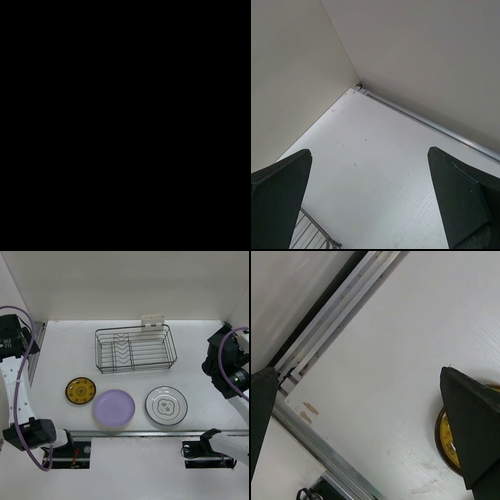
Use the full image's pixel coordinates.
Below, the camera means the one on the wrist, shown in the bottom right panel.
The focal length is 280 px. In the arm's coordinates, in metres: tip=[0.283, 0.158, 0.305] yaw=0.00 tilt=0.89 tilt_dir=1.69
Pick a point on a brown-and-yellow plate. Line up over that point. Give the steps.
Brown-and-yellow plate: pixel (446, 439)
Where the gripper would land: (391, 351)
Error right in the picture ≈ 0.083 m
Error up in the picture ≈ -0.135 m
Picture right, in the arm's axes = (cos(yaw), sin(yaw)) = (cos(0.00), sin(0.00)) = (1.000, 0.000)
Picture up, in the arm's axes = (-sin(yaw), cos(yaw)) = (0.000, 1.000)
Move = error right * picture right + error up * picture up = 0.083 * (1.000, 0.000) + (-0.135) * (0.000, 1.000) = (0.083, -0.135) m
Goal = tip + move = (0.283, 0.158) + (0.083, -0.135) = (0.366, 0.023) m
Distance to move = sqrt(0.083^2 + (-0.135)^2) = 0.158 m
Already lined up (within 0.02 m)? 0.158 >= 0.02, so no
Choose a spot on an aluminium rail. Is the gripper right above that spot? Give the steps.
Aluminium rail: pixel (365, 286)
Where the gripper would land: (391, 351)
Error right in the picture ≈ -0.042 m
Error up in the picture ≈ 0.107 m
Picture right, in the arm's axes = (cos(yaw), sin(yaw)) = (cos(0.00), sin(0.00)) = (1.000, 0.000)
Picture up, in the arm's axes = (-sin(yaw), cos(yaw)) = (0.000, 1.000)
Move = error right * picture right + error up * picture up = -0.042 * (1.000, 0.000) + 0.107 * (0.000, 1.000) = (-0.042, 0.107) m
Goal = tip + move = (0.283, 0.158) + (-0.042, 0.107) = (0.241, 0.265) m
Distance to move = sqrt((-0.042)^2 + 0.107^2) = 0.115 m
Lined up (within 0.02 m)? 0.115 >= 0.02, so no
